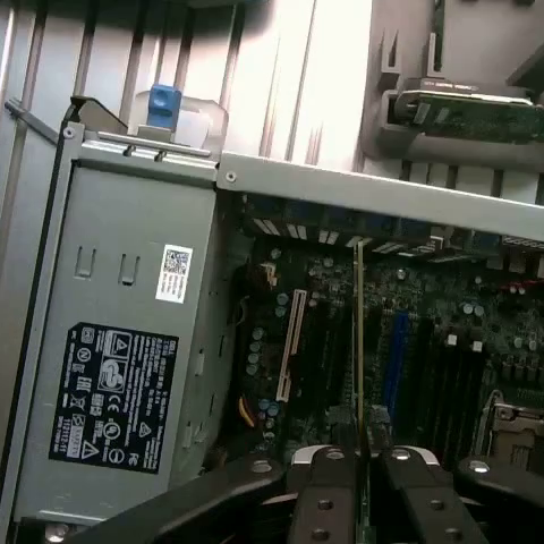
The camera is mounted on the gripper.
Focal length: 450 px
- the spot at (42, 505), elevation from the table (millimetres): 149
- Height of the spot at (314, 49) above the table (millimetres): 0
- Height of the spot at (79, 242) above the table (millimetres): 155
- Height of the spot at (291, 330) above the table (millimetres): 17
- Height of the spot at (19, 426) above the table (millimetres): 153
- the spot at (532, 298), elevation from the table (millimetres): 0
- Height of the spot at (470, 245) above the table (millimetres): 112
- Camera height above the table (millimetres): 360
